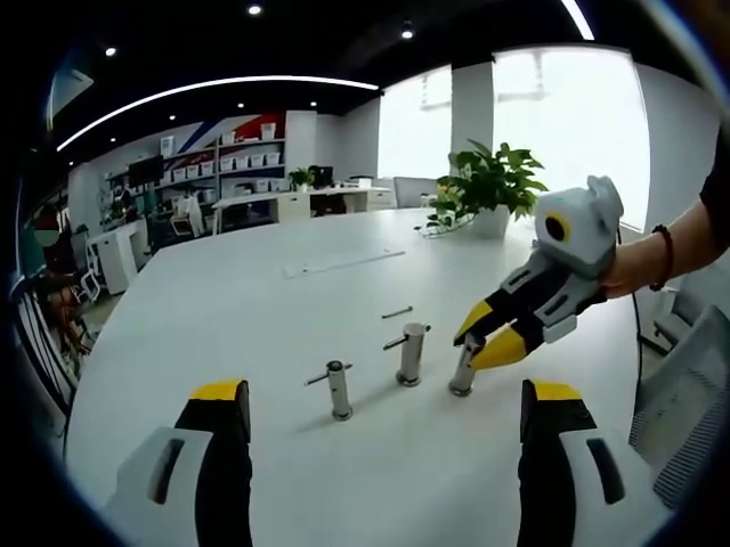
<question>How far does point [299, 372] lie from the point of view of this shot in cm?</question>
<answer>Approx. 23 centimeters.</answer>
<question>From this vantage point, how far off is point [478, 429] in cm?</question>
<answer>Approx. 17 centimeters.</answer>
<question>Point [240, 158] to point [502, 127], how far in cm?</question>
<answer>Approx. 465 centimeters.</answer>
